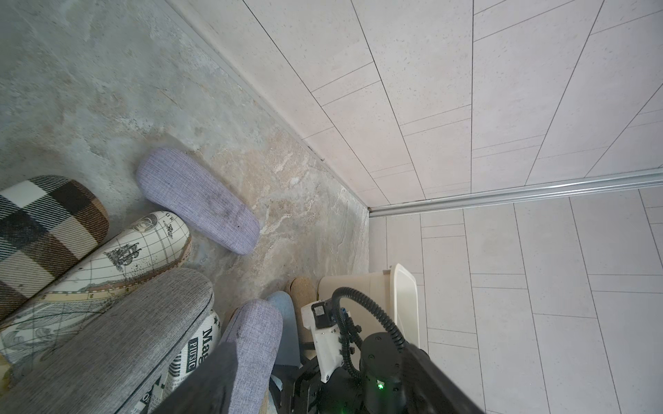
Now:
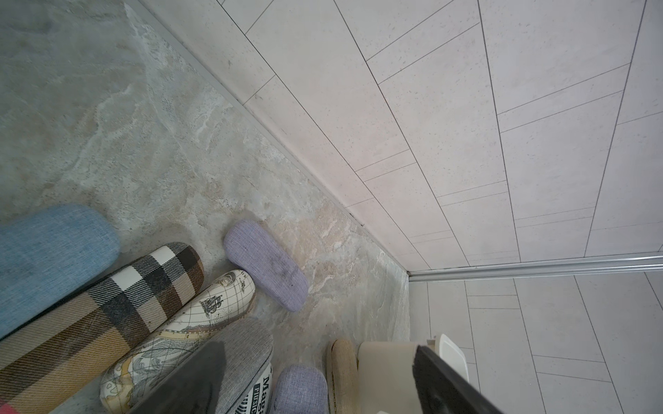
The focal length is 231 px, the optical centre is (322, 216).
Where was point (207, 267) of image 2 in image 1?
[117, 210]
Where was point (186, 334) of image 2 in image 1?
[90, 294]
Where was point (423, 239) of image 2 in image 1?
[384, 174]
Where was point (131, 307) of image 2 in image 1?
out of view
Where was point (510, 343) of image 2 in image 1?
[454, 265]
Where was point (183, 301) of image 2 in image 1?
[79, 254]
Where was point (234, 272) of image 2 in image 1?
[155, 214]
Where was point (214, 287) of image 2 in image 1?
[126, 234]
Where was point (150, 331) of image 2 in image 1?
[28, 297]
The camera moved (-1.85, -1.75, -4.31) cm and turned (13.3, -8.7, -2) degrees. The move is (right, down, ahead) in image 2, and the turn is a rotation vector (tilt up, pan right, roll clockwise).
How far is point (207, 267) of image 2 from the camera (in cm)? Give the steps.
Match in image 1: (117, 210)
Lens distortion: small
Corrected for the turn = (117, 210) rotated by (-13.3, 8.7, 2) degrees = (169, 256)
Disparity in x = 169 - 207 = -38 px
Pixels from centre = 169 - 322 = -153 px
Depth = (focal length * move right - pixels from centre * move ahead) / disparity = (231 * (-1.85) - (-153) * (-4.31)) / (-38) = (-427.35 - 659.43) / (-38) = -1086.78 / (-38) = 28.6 cm
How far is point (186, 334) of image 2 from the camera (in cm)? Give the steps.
Match in image 1: (90, 294)
Lens distortion: small, but non-square pixels can throw off triangulation
Depth ~ 22.4 cm
